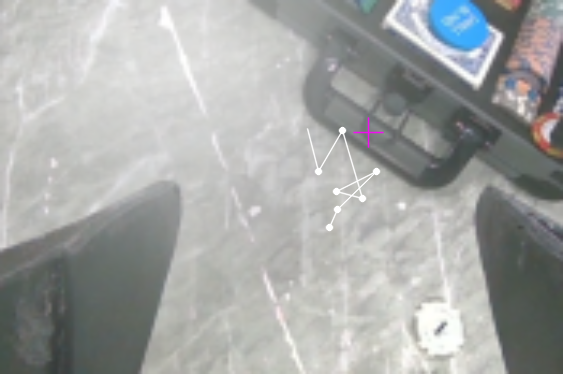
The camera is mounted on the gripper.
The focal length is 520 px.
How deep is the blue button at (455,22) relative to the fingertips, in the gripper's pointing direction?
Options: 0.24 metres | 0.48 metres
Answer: 0.24 metres
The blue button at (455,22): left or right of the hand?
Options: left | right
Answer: right
